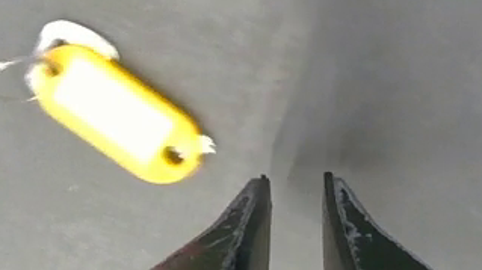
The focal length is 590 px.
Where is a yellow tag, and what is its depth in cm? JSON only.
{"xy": [85, 89], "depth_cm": 15.5}
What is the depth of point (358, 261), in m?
0.092
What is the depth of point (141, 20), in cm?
15.1
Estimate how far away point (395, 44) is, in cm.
14.2
